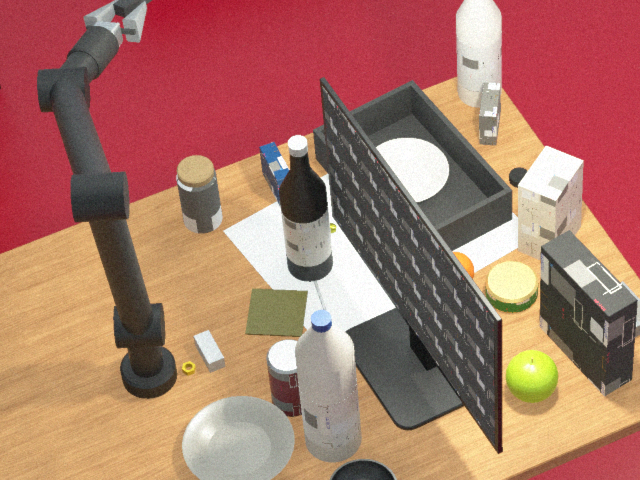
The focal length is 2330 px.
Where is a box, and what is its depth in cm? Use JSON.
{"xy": [489, 114], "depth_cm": 392.2}
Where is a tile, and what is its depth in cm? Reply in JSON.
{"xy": [276, 312], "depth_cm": 377.4}
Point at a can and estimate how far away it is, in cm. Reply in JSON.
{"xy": [511, 287], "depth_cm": 373.7}
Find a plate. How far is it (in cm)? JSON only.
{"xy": [416, 165], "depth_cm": 394.7}
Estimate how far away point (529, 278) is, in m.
3.75
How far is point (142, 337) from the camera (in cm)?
357.8
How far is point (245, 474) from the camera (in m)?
3.58
